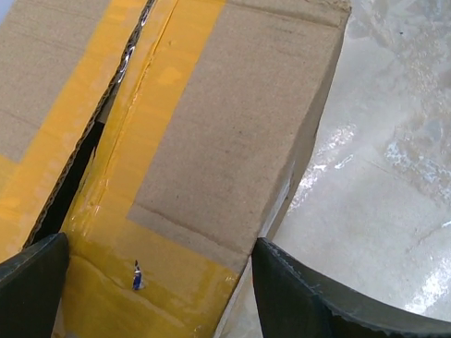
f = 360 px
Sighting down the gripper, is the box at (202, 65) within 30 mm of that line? Nope
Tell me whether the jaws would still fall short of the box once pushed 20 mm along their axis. Yep
